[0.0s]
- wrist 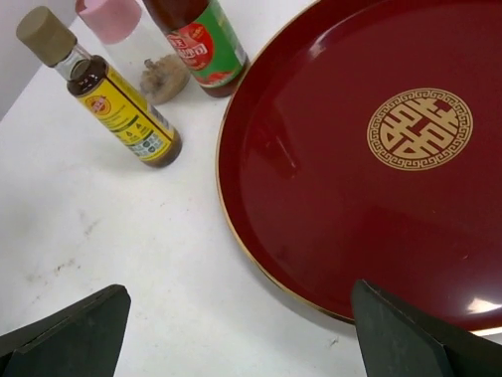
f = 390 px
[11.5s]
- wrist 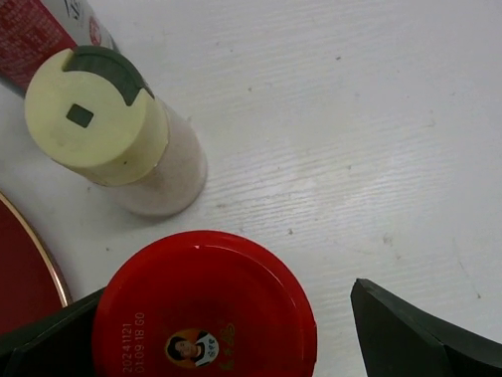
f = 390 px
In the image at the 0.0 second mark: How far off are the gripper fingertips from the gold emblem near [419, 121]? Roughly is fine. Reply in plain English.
The gap between the jaw tips and the gold emblem near [419, 121] is about 8 in.
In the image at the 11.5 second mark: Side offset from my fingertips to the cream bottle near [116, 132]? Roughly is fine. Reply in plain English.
The left/right gap between the gripper fingers and the cream bottle near [116, 132] measures 2 in left.
